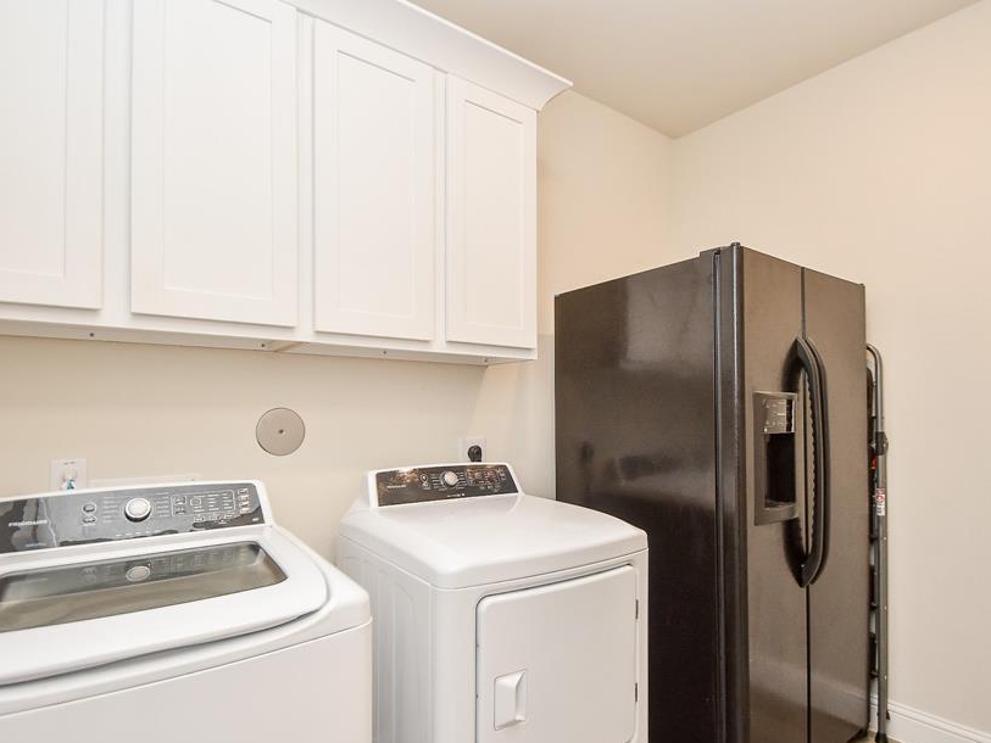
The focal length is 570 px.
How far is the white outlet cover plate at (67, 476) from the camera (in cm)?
145.7
